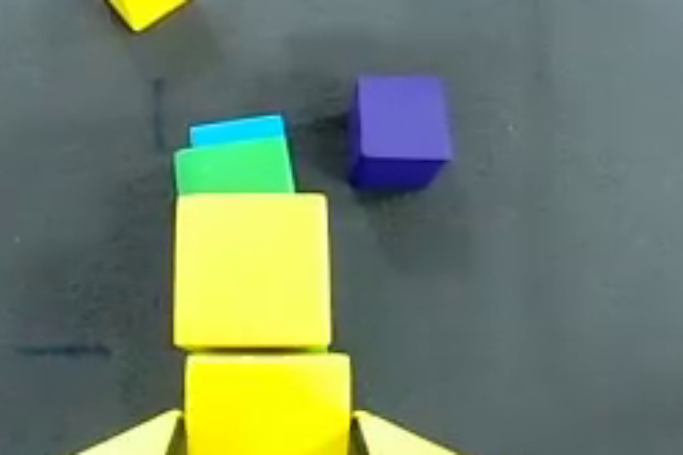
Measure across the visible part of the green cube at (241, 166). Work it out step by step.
Physical size ≈ 3.0 cm
Edges: (174, 168), (290, 165)
Size in the image = √((290 − 174)² + (168 − 165)²) = 116 px
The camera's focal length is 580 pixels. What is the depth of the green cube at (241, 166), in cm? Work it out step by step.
Distance = focal length × physical size / size in the image = 580 × 3.0 / 116 = 15.0 cm
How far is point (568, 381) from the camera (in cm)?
19.0
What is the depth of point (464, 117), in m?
0.221
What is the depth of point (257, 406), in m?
0.101
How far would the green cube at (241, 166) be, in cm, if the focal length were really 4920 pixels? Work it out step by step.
Distance = focal length × physical size / size in the image = 4920 × 3.0 / 116 = 127.2 cm
